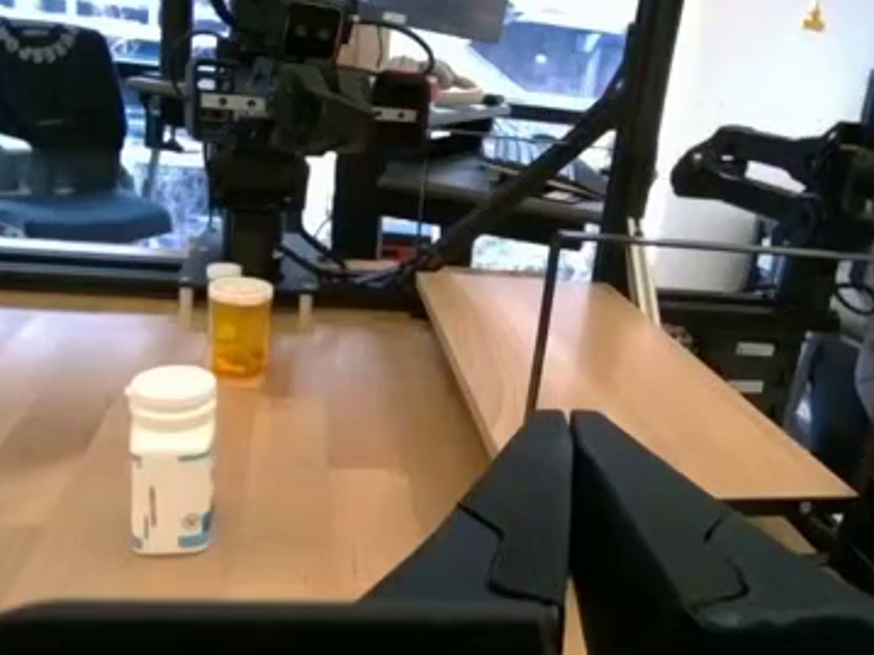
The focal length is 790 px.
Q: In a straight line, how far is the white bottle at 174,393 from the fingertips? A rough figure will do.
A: 31 centimetres
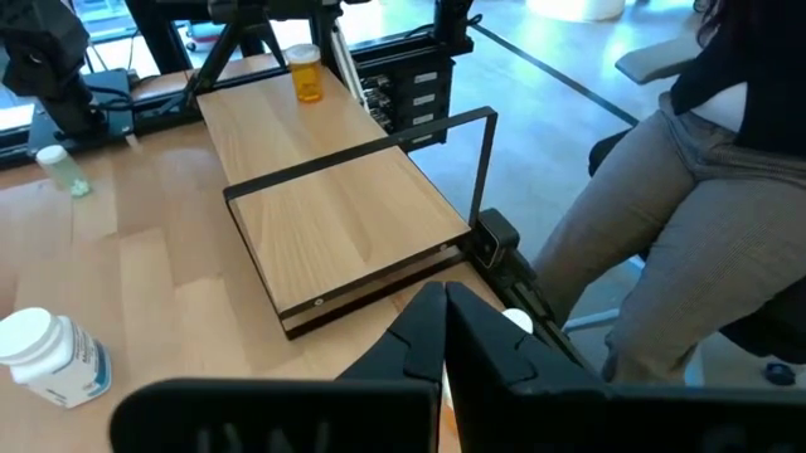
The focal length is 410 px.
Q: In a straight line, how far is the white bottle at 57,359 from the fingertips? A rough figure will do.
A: 34 centimetres
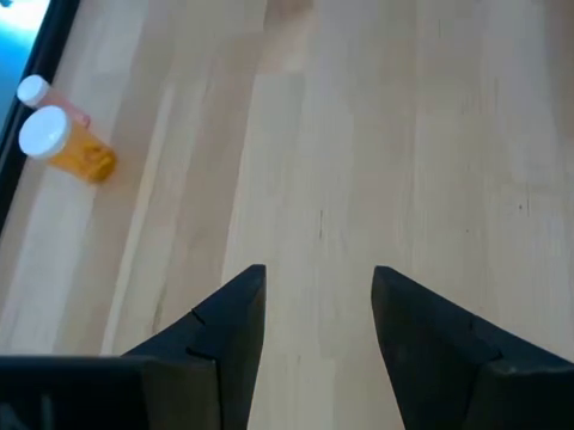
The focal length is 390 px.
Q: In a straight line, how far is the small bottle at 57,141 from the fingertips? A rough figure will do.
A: 28 centimetres
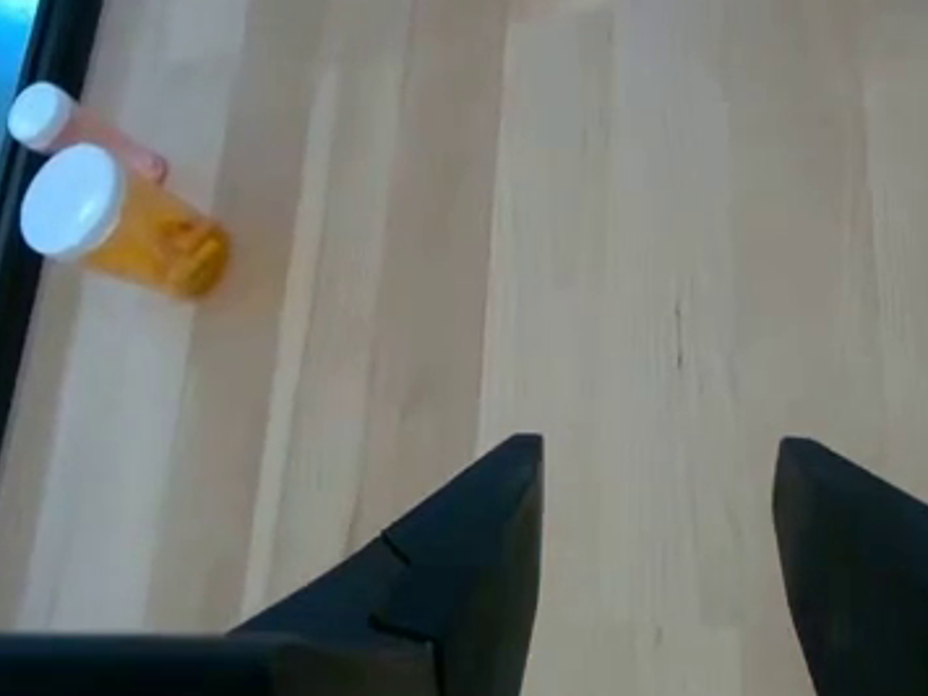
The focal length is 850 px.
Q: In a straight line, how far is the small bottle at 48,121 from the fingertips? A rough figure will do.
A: 34 centimetres
